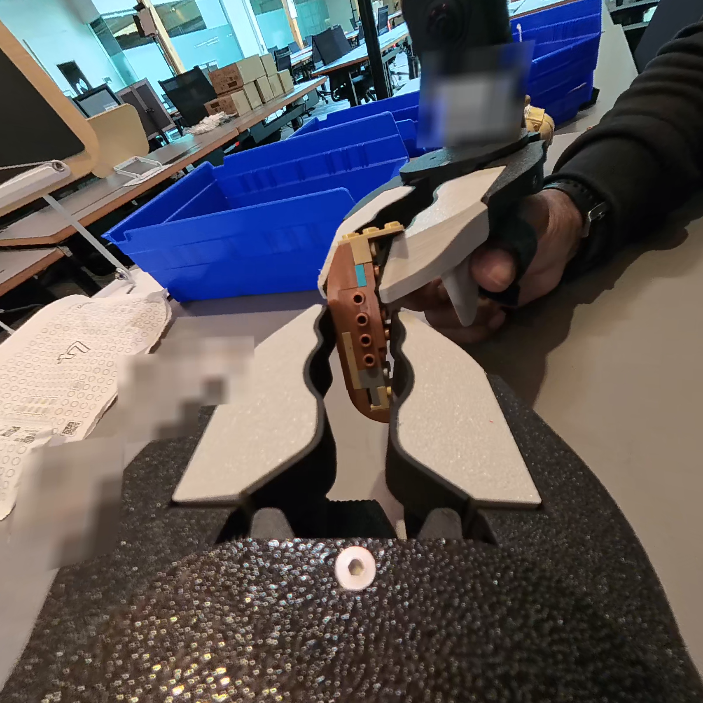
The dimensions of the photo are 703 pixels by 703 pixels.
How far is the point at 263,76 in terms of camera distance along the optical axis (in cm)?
244.5

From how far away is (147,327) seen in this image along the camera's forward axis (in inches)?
14.60

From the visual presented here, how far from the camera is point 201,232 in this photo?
31.6 centimetres

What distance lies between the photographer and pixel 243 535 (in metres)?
0.065

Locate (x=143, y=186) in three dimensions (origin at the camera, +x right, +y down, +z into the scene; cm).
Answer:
(-97.4, -77.9, 156.1)

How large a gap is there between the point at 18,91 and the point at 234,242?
0.343 meters

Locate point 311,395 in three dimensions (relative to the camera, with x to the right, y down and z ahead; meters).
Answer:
(-0.010, 0.011, 0.085)

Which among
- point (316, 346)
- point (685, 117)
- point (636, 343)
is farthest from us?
point (685, 117)

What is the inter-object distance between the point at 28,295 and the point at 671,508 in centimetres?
186.5

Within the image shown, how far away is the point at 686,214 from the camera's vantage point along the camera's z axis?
264 mm

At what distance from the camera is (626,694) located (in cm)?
3.9

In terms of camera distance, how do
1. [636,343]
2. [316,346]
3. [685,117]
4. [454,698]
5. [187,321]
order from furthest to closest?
[187,321], [685,117], [636,343], [316,346], [454,698]

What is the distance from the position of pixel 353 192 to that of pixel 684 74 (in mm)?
326

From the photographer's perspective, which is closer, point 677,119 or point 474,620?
point 474,620

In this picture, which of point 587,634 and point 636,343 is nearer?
point 587,634

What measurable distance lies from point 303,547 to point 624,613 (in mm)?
48

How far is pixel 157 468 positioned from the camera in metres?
0.068

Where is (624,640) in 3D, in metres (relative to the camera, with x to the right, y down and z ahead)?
(0.038, 0.039, 0.046)

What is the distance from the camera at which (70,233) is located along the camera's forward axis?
4.455 ft

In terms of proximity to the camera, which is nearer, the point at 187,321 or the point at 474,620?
the point at 474,620

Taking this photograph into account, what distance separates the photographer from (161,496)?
64 mm

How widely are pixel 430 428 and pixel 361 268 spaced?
6.8cm
